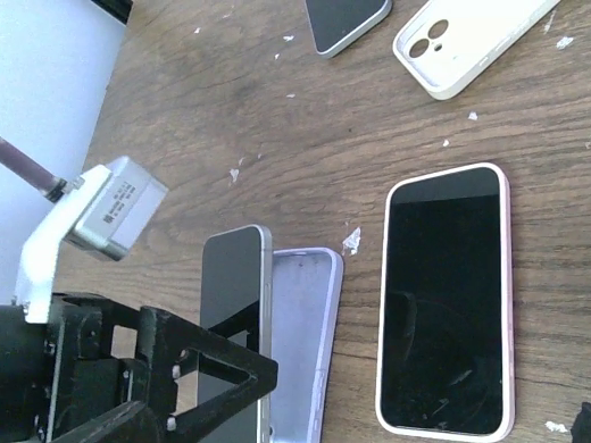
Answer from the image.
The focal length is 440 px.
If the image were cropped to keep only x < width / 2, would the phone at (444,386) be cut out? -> Yes
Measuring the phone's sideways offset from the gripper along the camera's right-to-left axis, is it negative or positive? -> Negative
